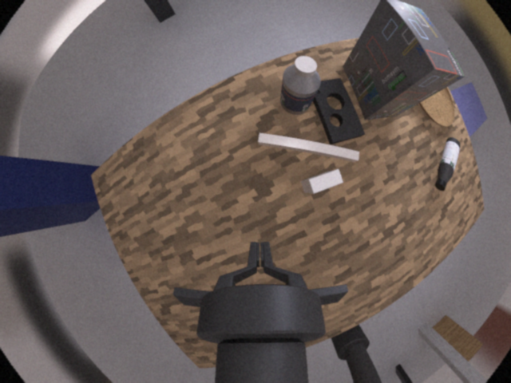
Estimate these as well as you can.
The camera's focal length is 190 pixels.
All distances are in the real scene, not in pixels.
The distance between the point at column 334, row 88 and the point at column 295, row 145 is 14.8 cm.
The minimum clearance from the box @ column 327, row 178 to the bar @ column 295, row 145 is 3.0 cm.
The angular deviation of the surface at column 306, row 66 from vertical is 90°.
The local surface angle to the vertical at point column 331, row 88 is 90°.
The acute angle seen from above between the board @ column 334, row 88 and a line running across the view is 73°.
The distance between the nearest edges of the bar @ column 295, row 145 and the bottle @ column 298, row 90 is 5.3 cm.
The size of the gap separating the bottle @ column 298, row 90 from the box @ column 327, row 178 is 11.8 cm.
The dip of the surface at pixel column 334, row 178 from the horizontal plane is 0°.
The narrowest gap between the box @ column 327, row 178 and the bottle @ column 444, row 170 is 28.0 cm.
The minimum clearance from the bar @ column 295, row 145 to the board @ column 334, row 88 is 0.6 cm.
